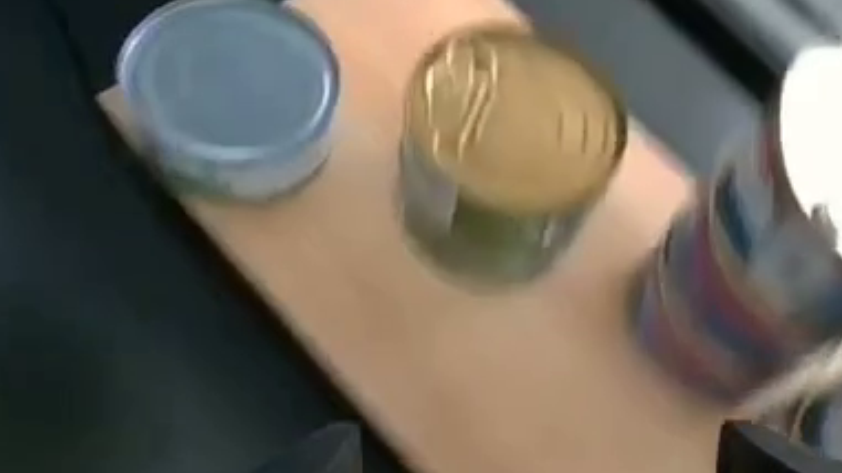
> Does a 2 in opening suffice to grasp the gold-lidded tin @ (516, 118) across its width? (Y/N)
N
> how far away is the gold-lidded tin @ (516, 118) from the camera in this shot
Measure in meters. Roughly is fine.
It's 0.27 m away.
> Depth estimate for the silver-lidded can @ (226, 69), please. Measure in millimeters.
Estimated at 296 mm.
